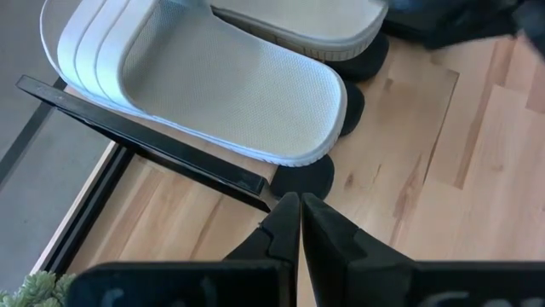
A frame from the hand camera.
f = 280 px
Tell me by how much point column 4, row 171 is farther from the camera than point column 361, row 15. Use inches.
43 inches
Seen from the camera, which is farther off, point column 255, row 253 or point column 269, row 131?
point column 269, row 131
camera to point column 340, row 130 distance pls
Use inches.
7 inches
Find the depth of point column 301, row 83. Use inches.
8 inches
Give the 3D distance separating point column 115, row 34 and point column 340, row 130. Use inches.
6 inches
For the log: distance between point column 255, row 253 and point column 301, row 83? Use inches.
6 inches
